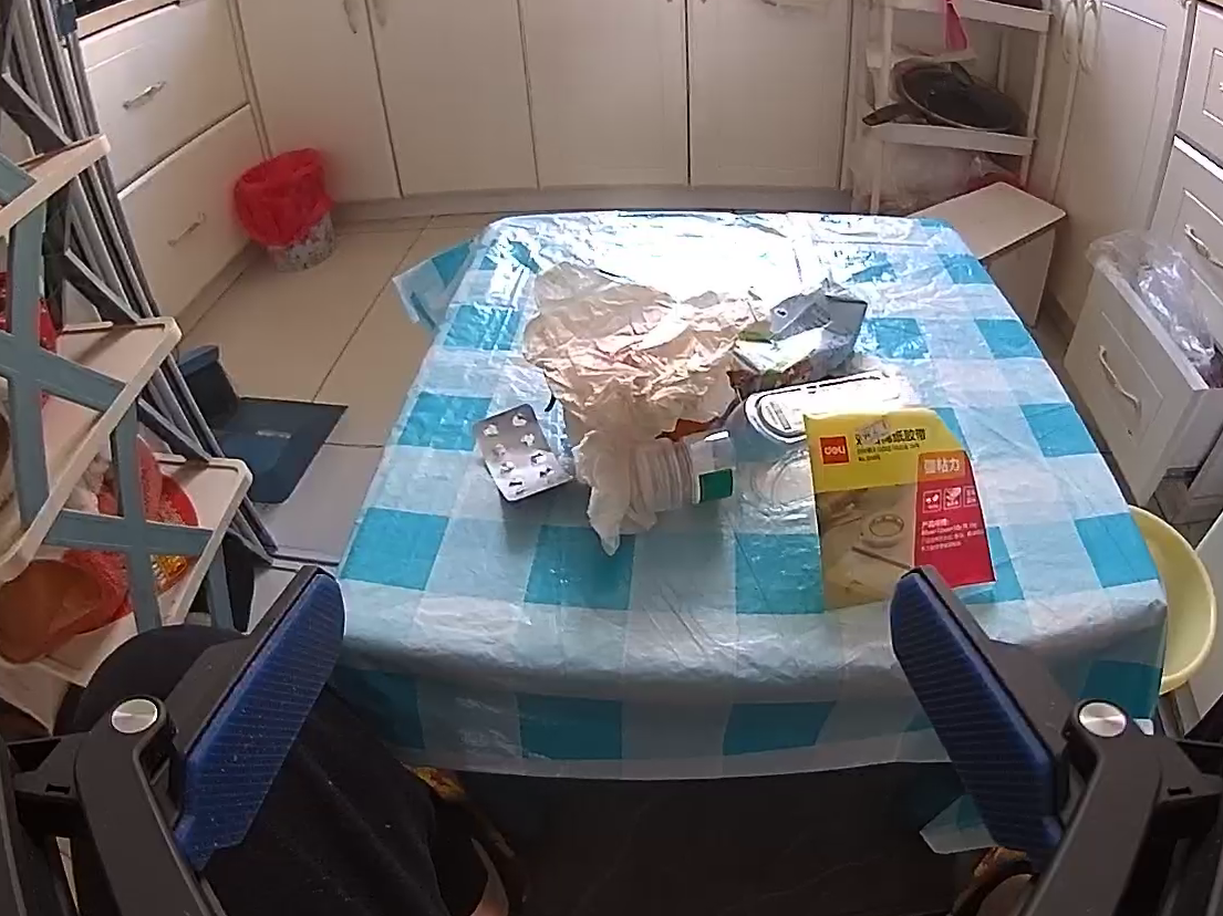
Which is farther from the spot the photo was taken from, the small table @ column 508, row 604 or the pill pack?
Answer:
Of the pair the small table and the pill pack, the one farther out is the pill pack.
I need the width of the pill pack. (Unit: centimetres)
Answer:
Edge to edge, the pill pack spans 4.7 cm.
